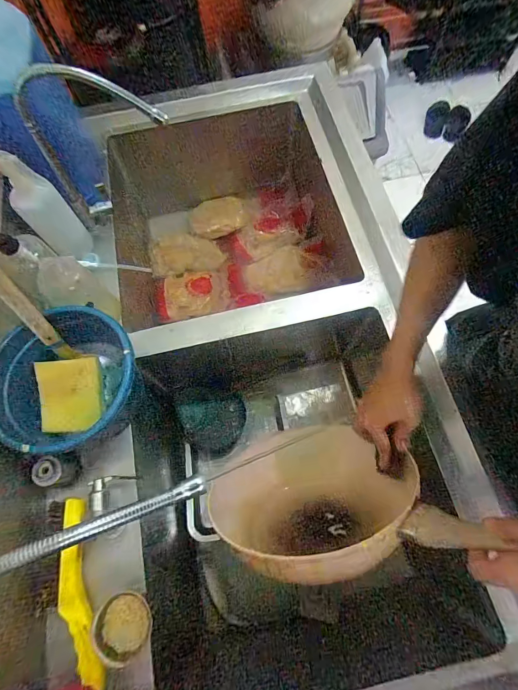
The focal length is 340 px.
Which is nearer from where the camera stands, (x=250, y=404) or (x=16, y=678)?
(x=16, y=678)

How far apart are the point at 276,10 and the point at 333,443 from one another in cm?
137.1

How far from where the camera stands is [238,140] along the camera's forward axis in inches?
33.45

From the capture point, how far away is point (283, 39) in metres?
1.297

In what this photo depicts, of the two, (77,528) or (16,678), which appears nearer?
(77,528)

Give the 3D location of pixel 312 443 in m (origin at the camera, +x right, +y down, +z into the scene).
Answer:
(0.100, 0.183, 0.636)

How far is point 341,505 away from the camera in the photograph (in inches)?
21.69

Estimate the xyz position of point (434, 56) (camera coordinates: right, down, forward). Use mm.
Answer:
(1008, -1658, 1955)

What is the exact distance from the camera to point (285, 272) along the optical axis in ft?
2.979

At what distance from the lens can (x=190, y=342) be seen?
586mm

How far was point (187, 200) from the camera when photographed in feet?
3.232

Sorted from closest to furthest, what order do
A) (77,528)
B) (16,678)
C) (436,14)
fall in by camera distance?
(77,528), (16,678), (436,14)

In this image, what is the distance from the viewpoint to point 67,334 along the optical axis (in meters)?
0.486

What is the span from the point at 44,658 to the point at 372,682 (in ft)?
1.373

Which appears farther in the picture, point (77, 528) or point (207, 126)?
point (207, 126)

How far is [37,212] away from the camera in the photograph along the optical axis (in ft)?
1.824

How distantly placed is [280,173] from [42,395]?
813mm

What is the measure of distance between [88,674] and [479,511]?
55.9 cm

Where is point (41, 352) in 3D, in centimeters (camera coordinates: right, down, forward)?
(-30.7, 1.1, 48.0)

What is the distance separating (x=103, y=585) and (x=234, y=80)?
3.289 feet

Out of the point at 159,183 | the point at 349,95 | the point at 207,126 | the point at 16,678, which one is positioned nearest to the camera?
the point at 16,678

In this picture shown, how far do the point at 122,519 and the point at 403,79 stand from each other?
254.2 centimetres

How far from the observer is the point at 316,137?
0.911m
